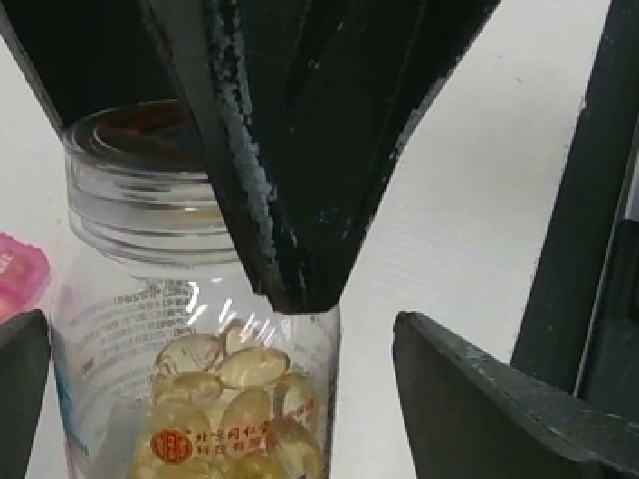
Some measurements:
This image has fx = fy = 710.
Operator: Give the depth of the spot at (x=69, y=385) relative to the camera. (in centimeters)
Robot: Close to 11 cm.
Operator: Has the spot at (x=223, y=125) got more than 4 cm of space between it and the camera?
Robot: yes
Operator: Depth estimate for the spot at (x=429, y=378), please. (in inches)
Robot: 5 in.
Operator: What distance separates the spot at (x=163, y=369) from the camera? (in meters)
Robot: 0.10 m, roughly.
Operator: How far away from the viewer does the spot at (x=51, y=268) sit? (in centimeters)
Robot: Close to 38 cm.
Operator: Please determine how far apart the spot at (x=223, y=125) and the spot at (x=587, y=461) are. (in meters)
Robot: About 0.05 m.
